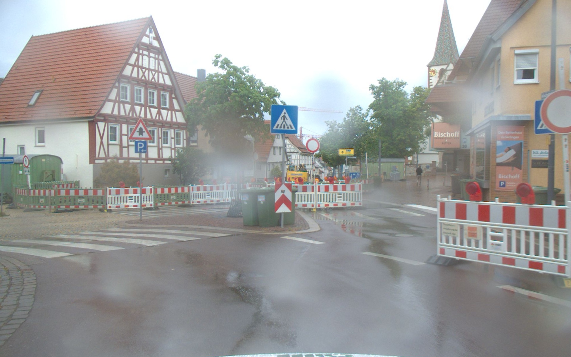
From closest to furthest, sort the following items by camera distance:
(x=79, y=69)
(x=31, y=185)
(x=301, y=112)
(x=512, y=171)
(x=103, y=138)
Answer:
(x=301, y=112), (x=512, y=171), (x=31, y=185), (x=103, y=138), (x=79, y=69)

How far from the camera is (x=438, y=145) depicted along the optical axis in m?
32.6

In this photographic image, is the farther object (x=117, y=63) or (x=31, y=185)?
(x=117, y=63)

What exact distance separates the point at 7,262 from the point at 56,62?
31.1 metres

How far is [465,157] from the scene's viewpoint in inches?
1529

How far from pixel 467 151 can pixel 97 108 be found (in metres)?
27.3

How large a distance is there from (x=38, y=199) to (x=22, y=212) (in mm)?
1683

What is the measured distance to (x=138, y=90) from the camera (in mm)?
33760

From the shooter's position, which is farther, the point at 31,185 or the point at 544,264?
the point at 31,185

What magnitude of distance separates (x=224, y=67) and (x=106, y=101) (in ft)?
51.1

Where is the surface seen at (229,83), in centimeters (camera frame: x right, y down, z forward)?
(-204, -294, 1609)

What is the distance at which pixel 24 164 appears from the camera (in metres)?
23.1

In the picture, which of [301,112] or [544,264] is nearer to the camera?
[544,264]

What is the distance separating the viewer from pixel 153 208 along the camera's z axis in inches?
917

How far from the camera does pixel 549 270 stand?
6741mm

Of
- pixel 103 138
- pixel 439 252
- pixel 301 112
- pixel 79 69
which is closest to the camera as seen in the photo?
pixel 439 252

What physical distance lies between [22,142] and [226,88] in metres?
23.2

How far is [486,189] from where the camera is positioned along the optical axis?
21.1 metres

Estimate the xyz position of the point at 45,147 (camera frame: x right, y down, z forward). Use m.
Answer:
(-16.40, -1.81, 32.16)

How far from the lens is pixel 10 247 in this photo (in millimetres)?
11007

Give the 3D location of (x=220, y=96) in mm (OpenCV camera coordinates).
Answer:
(-2469, -2659, 17011)

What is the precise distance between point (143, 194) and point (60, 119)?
11.9 meters

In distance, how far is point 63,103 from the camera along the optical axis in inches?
1265
